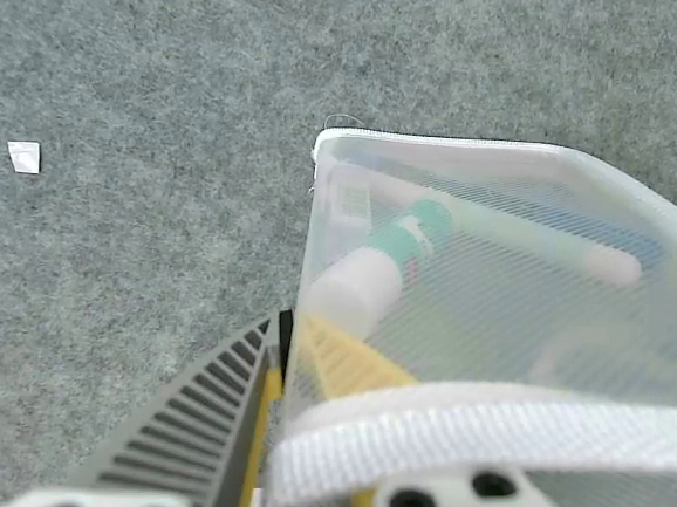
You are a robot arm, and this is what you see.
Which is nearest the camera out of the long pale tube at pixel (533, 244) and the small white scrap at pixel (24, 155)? That's the long pale tube.
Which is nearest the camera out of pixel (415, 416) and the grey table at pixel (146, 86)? That's pixel (415, 416).
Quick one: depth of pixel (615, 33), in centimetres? It's roughly 27.3 cm from the lens.
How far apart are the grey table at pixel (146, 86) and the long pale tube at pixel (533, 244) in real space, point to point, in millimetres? Around 185 mm, point to point.
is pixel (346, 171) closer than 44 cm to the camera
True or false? True
